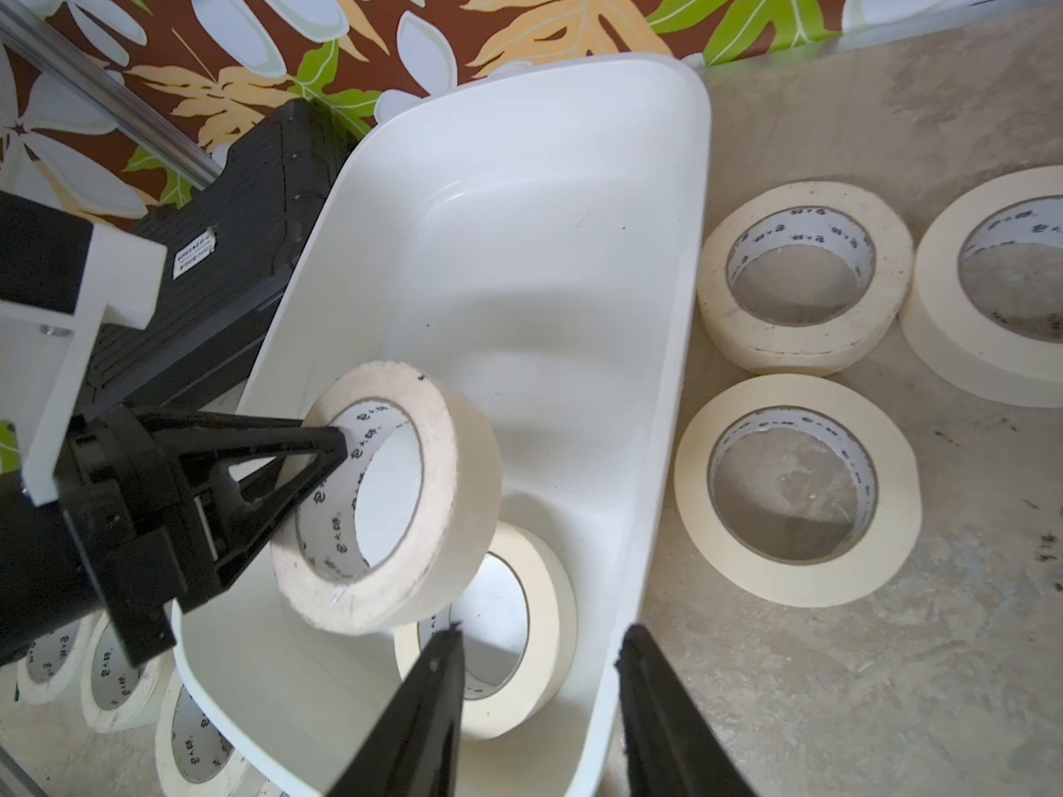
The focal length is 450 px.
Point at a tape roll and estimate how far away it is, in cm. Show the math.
Pixel: (832, 217)
Edges: (800, 372), (809, 182)
Size in the image = √((809 − 800)² + (372 − 182)²) = 190 px
True size ≈ 11.9 cm
Distance from the camera = focal length × true size ÷ size in the image = 450 × 11.9 ÷ 190 = 28.2 cm
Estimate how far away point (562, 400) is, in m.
0.345
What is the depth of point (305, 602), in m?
0.201
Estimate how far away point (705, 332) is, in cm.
32.4
